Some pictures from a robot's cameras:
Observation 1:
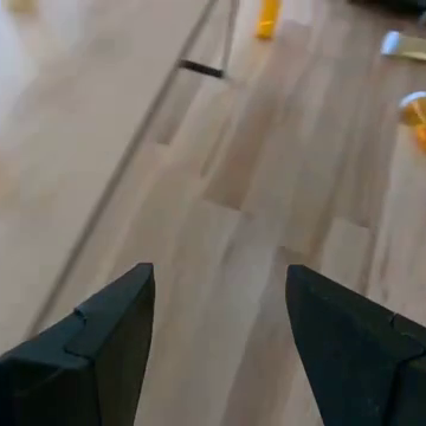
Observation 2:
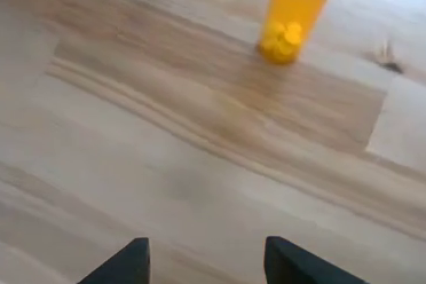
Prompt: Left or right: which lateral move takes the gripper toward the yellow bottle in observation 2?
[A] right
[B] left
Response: A

